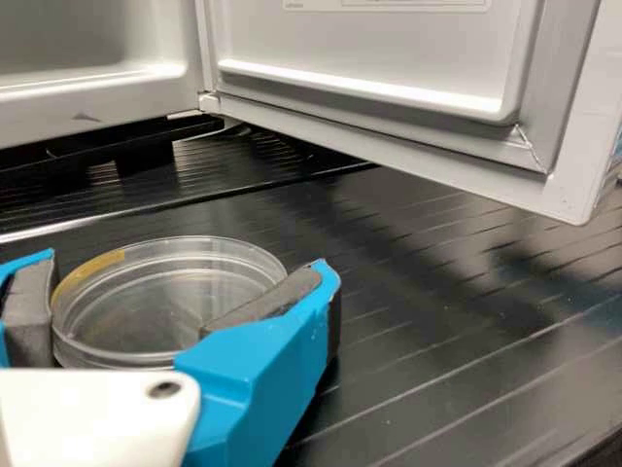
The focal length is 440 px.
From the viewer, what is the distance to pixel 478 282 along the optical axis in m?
0.214

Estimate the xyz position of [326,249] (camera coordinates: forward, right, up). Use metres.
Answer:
(0.248, 0.010, -0.011)

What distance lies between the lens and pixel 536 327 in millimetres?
183

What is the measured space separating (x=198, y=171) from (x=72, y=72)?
0.177m

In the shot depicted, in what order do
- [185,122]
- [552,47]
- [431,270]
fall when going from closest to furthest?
[552,47]
[431,270]
[185,122]

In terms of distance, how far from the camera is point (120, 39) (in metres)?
0.453

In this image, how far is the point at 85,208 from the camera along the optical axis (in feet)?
1.011

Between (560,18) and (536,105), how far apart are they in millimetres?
33

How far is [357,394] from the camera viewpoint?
0.154 meters

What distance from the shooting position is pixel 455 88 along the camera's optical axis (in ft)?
0.708

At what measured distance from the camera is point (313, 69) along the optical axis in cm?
29.6

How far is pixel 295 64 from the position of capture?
1.015 feet

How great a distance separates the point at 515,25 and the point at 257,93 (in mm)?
217

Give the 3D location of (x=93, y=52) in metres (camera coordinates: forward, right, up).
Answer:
(0.488, -0.237, 0.197)

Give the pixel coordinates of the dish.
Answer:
[146,292]

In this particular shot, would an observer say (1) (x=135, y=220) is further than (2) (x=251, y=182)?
No

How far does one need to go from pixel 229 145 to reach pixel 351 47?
0.211m

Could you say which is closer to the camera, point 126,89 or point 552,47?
point 552,47
